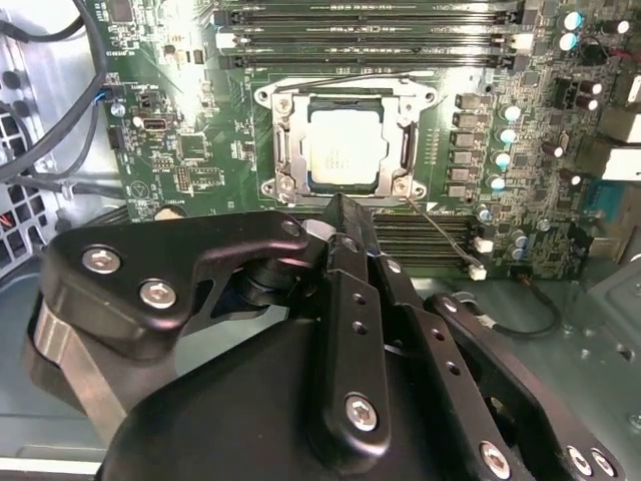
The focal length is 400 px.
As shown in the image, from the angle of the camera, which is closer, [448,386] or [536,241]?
[448,386]

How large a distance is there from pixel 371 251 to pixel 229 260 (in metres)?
0.058

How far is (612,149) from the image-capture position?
204 millimetres

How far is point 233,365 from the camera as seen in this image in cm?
7.0

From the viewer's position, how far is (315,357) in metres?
0.077

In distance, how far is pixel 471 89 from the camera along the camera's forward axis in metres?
0.221

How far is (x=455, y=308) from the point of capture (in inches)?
4.65

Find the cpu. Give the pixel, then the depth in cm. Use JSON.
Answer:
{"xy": [346, 150], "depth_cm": 23.2}

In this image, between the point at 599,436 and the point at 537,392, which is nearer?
the point at 537,392

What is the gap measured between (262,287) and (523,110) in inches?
7.72

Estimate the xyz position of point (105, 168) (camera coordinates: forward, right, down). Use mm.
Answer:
(270, -147, -48)

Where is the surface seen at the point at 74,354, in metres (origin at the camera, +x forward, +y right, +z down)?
(0.068, -0.042, 0.020)

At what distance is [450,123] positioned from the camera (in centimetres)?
23.0

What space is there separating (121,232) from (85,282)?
0.016 m

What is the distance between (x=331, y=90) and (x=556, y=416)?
18.9cm

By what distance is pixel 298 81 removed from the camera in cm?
22.3

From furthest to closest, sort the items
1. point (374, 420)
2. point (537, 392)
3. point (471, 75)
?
point (471, 75)
point (537, 392)
point (374, 420)

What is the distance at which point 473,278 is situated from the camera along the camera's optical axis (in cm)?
25.6
